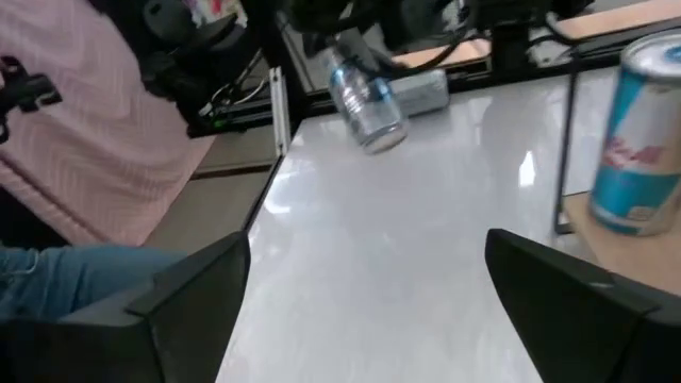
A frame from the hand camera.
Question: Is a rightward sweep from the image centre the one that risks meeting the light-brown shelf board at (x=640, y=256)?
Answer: yes

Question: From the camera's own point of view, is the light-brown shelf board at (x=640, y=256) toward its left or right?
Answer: right

